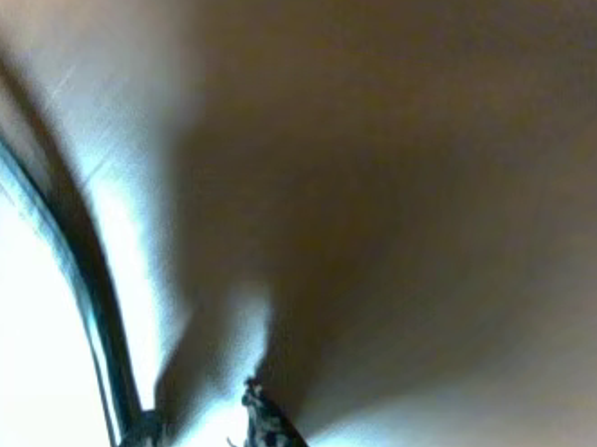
Query: Estimate the camera's range to the point at (489, 128). Give it in inches. Just the number.
Result: 2.9
Query: Quick one: depth of the point at (121, 307) in inches? Just the number.
Result: 3.3
Query: Determine whether the point at (13, 267) is positioned at a distance of less than 2 inches from the camera. (yes/no)
Result: No.
Query: Report the depth value at the point at (376, 235). Give it in inches. Just the number.
Result: 3.1
Query: I need the actual distance from the point at (257, 332) to the point at (13, 267), not the on-screen one. Give it in inches. Just the number.
Result: 1.5
